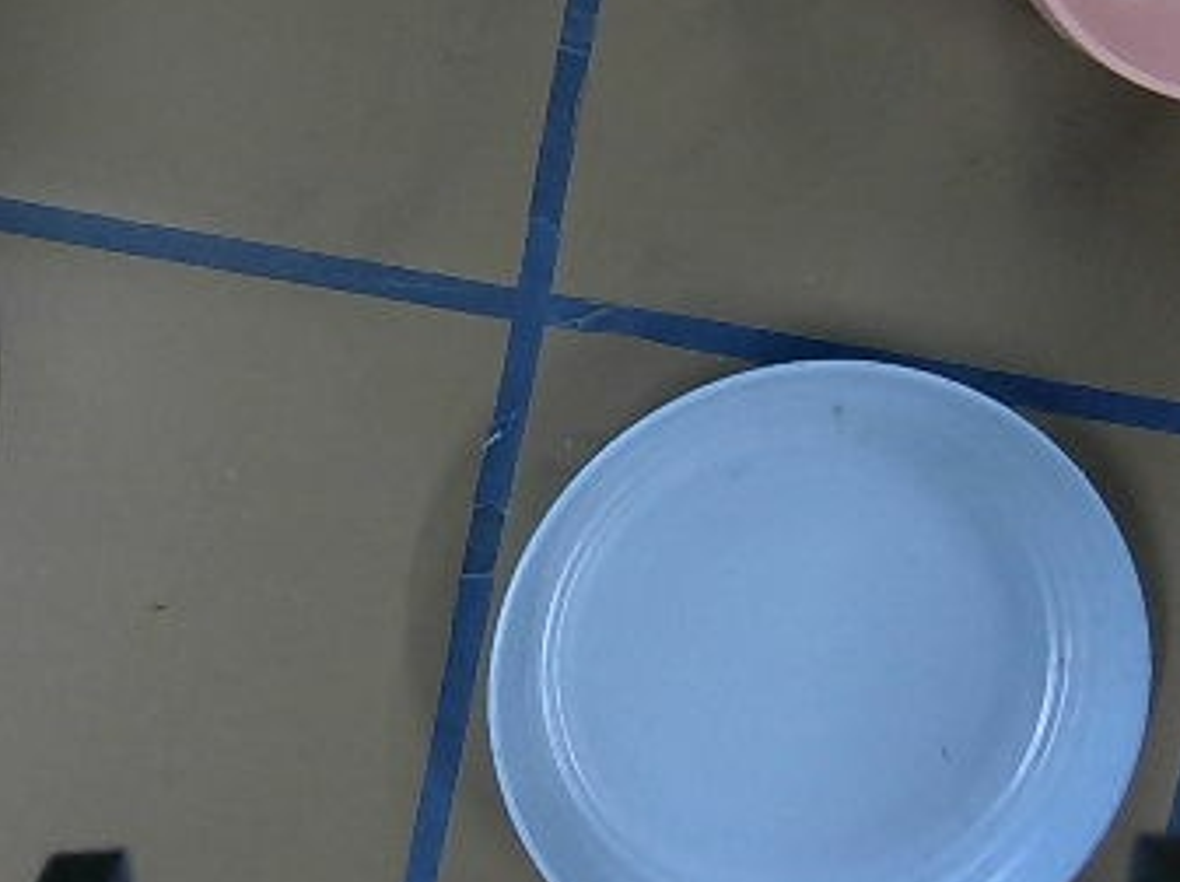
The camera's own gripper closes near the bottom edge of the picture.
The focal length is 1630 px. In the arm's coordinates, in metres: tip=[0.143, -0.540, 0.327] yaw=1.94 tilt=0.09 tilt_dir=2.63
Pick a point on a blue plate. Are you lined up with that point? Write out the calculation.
Blue plate: at (817, 680)
Spot straight below the gripper: (470, 424)
Offset right in the picture ≈ 0.107 m
Offset up in the picture ≈ -0.084 m
Picture right, in the arm's axes = (cos(yaw), sin(yaw)) = (cos(1.94), sin(1.94)) = (-0.361, 0.933)
Picture up, in the arm's axes = (-sin(yaw), cos(yaw)) = (-0.933, -0.361)
Move = offset right · picture right + offset up · picture up = 0.107 · (-0.361, 0.933) + (-0.084) · (-0.933, -0.361) = (0.040, 0.130) m
New position = tip + move = (0.143, -0.540) + (0.040, 0.130) = (0.183, -0.410) m
Length of the move = √(0.040² + 0.130²) = 0.136 m
Lined up (within 0.02 m)? 0.136 ≥ 0.02, so no
